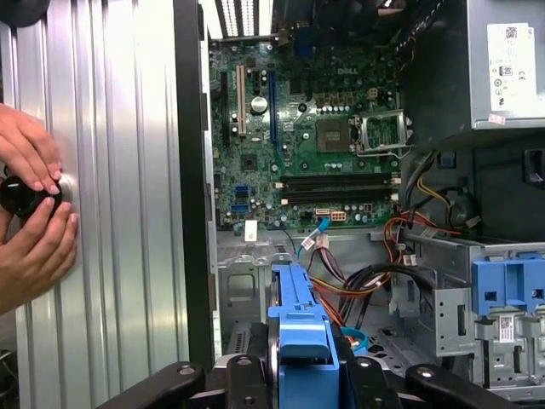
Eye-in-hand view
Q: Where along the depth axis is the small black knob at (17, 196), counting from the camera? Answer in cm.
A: about 39.1 centimetres
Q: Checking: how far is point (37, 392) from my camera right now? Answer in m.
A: about 0.445 metres
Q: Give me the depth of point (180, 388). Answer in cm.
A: about 9.5 centimetres
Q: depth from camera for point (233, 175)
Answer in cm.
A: about 43.3 centimetres
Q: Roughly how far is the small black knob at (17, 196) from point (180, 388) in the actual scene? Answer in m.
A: about 0.408 metres
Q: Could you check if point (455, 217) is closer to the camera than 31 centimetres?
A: no
